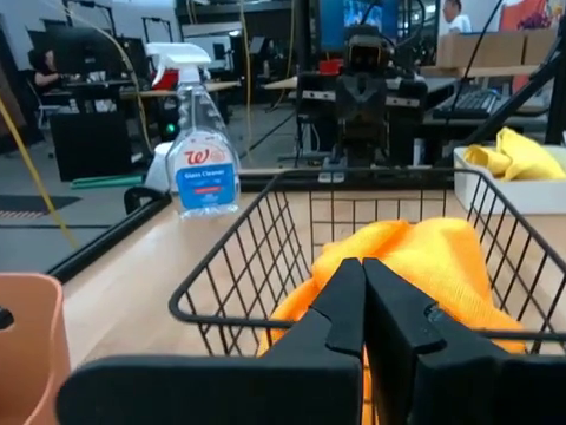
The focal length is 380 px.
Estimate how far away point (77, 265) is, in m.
0.51
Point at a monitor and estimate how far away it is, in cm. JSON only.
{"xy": [87, 53], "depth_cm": 417.5}
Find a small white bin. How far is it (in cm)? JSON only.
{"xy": [538, 196], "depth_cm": 58.8}
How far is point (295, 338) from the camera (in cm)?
6.4
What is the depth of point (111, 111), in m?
4.21
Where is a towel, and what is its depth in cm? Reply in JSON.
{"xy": [519, 161], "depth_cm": 58.3}
